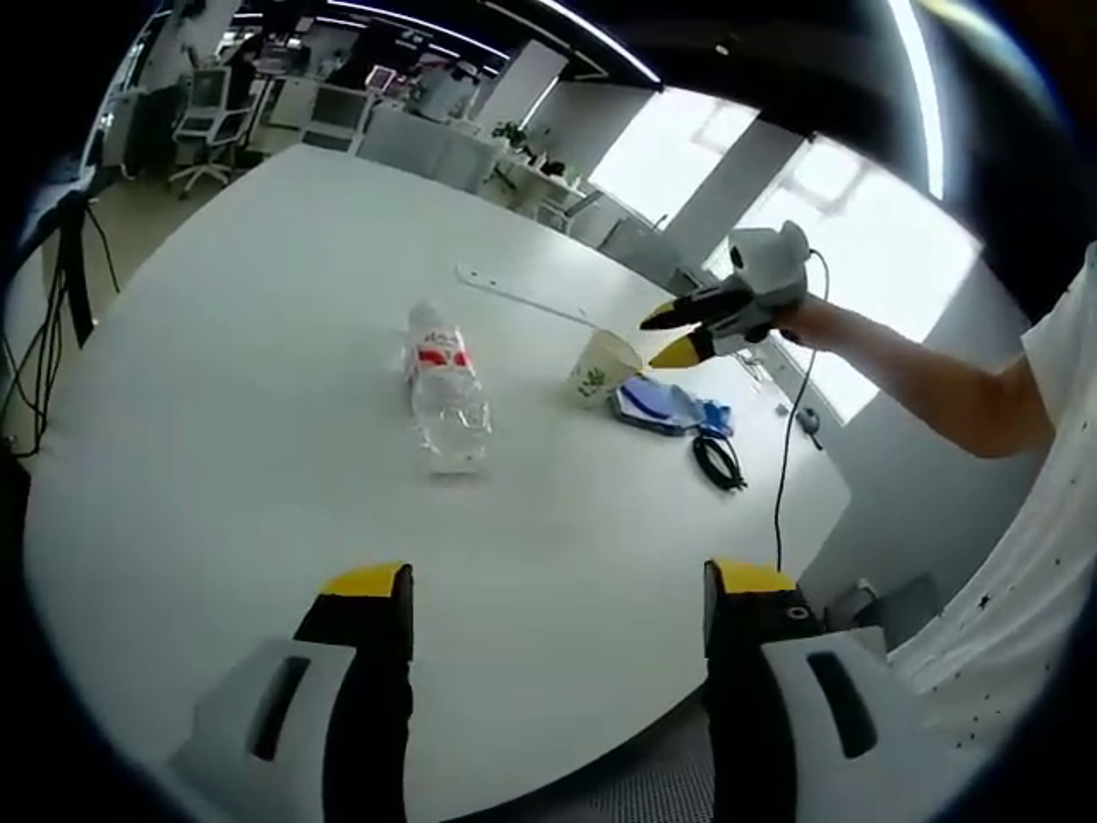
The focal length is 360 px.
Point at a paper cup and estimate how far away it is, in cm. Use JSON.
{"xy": [611, 360], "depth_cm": 41.1}
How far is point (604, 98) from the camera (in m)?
3.940
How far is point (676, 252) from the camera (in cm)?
211.7
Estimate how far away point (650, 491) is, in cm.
40.5
